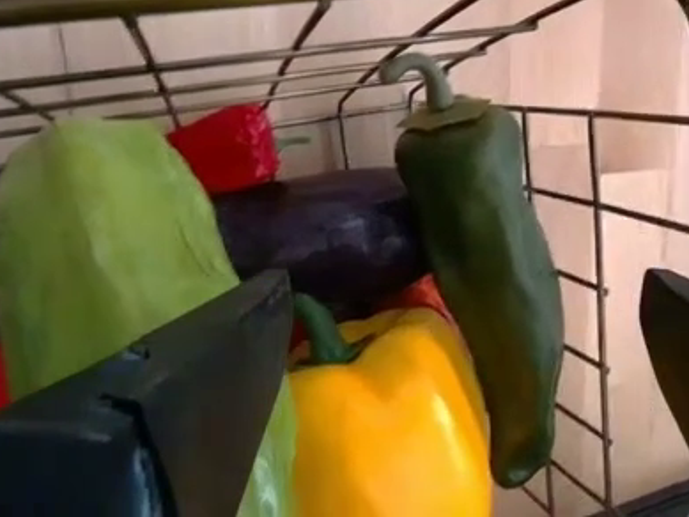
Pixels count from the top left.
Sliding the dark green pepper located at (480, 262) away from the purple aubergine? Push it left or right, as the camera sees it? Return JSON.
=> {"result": "right"}
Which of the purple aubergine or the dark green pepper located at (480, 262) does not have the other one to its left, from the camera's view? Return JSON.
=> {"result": "the purple aubergine"}
